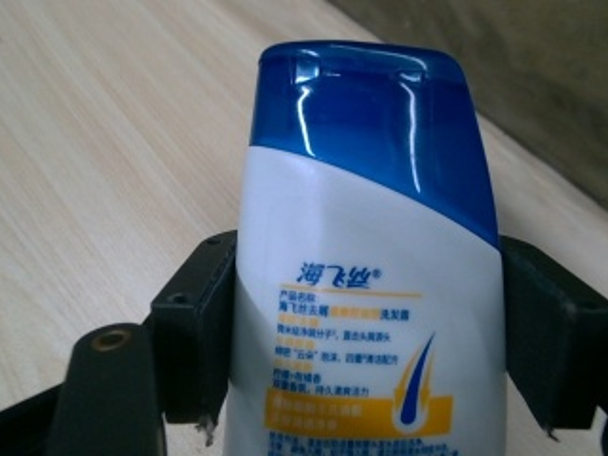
1. From where this photo was taken, how far away is pixel x=428, y=200?
Around 7.7 centimeters.
2. From where this photo was taken, how far away is pixel x=523, y=217?
Around 14.5 centimeters.
3. From where this photo was taken, how far away is pixel x=333, y=261?
Around 7.5 centimeters.
4. From where this photo was taken, how far away is pixel x=301, y=152?
Around 8.0 centimeters.
5. From where this photo was taken, how far away is pixel x=164, y=38?
Around 19.1 centimeters.
6. From where this photo was taken, how far away is pixel x=403, y=177?
Around 7.7 centimeters.
7. What's the as-the-crow-flies distance from pixel x=523, y=217 to pixel x=403, y=177?
Looks like 9.2 centimeters.
8. Give me the depth of pixel x=95, y=263.
15.9 centimeters.
